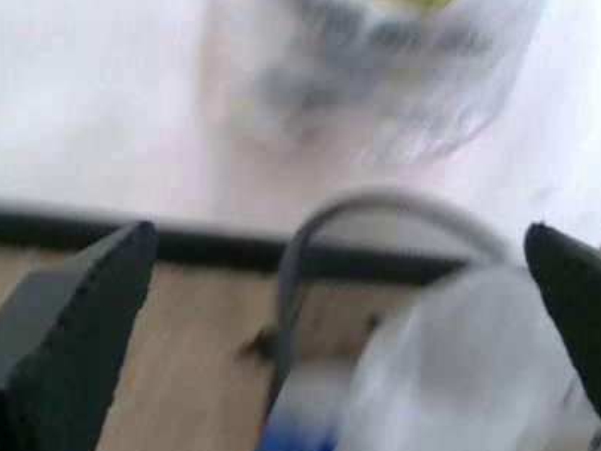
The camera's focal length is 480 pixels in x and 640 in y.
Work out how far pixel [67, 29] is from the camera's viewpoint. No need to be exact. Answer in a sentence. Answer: The z-distance from the camera to pixel [67, 29] is 0.43 m.
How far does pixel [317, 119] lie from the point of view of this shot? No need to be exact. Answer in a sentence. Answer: The depth at pixel [317, 119] is 0.46 m.
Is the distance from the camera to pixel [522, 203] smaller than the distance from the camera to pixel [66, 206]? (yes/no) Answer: no
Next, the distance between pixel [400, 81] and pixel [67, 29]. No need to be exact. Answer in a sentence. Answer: The distance of pixel [400, 81] from pixel [67, 29] is about 0.31 m.
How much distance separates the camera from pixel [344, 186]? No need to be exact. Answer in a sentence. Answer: From the lens, pixel [344, 186] is about 0.59 m away.
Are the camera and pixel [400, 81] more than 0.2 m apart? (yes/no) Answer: yes
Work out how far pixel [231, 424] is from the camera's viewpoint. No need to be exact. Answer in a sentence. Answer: Pixel [231, 424] sits 0.52 m from the camera.
